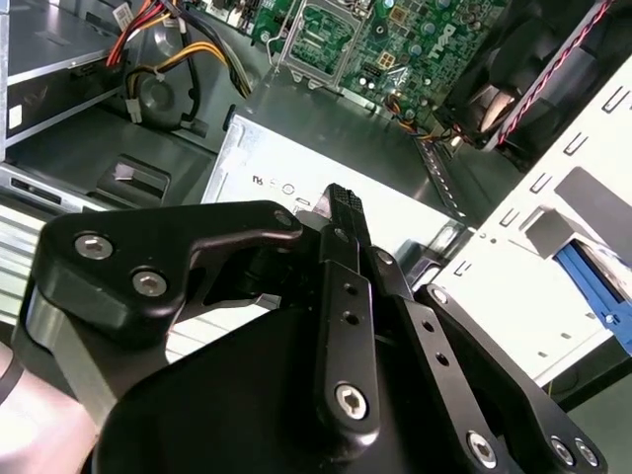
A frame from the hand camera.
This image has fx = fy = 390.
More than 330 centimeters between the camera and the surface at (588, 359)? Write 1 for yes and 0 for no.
0

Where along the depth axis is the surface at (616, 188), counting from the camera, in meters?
0.364 meters.

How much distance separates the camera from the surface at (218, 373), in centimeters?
6.8 centimeters.

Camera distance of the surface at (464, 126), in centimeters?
23.1 centimeters.

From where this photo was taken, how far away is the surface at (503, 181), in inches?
8.6 inches.

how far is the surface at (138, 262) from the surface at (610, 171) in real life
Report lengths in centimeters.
42.0 centimeters.

